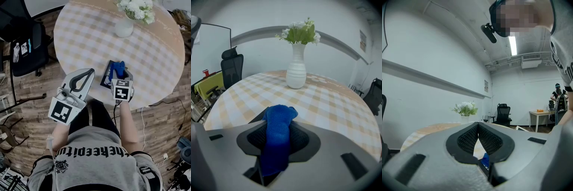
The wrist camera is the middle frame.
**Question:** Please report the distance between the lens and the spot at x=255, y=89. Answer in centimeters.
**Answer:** Roughly 25.9 cm

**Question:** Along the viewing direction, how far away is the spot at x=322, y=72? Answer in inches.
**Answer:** Roughly 44.4 in

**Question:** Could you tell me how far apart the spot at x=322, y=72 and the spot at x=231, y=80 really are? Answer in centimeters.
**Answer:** Roughly 180.0 cm

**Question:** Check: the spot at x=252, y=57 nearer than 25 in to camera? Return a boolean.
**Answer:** False

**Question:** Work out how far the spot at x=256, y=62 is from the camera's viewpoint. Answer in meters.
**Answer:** Roughly 1.008 m

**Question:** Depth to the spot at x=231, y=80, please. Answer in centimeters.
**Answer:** Roughly 63.7 cm

